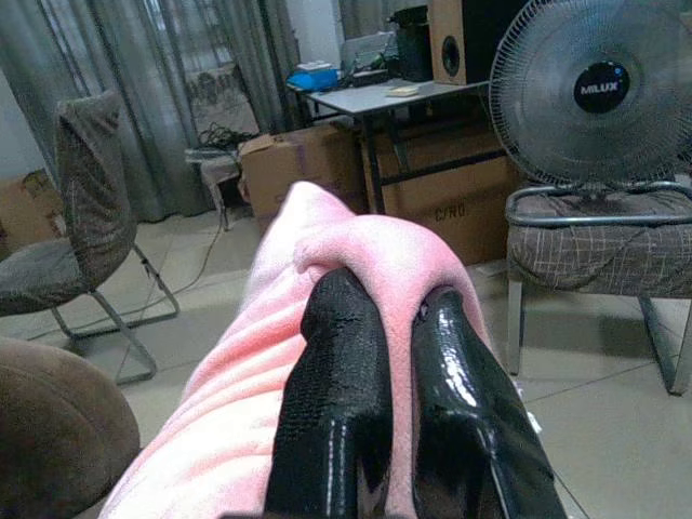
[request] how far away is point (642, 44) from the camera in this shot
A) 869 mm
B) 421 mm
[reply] A
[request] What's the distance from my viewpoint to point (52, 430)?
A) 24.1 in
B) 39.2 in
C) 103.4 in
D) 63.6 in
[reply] A
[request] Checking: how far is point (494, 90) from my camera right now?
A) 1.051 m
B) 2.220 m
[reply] A
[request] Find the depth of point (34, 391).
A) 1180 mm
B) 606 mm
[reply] B
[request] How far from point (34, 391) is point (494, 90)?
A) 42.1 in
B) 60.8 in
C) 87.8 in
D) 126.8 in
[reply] A
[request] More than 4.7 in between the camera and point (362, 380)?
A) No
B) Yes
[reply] A
